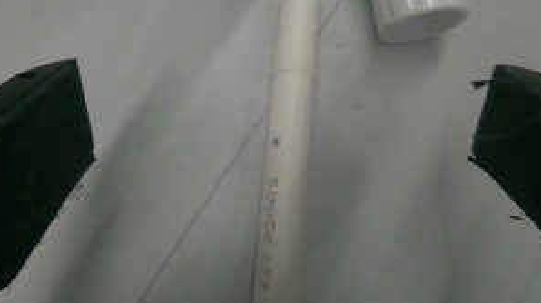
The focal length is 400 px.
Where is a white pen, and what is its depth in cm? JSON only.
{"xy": [284, 167], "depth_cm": 10.6}
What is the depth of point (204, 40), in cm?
12.3
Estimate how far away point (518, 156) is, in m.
0.077
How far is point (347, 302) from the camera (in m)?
0.108
